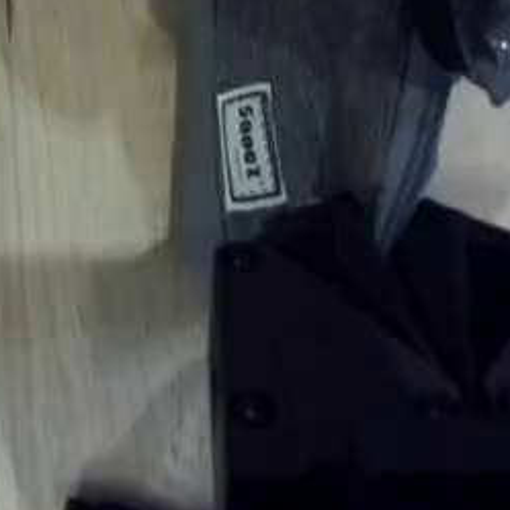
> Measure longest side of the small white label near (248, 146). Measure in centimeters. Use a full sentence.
End to end, the small white label near (248, 146) spans about 3.5 centimeters.
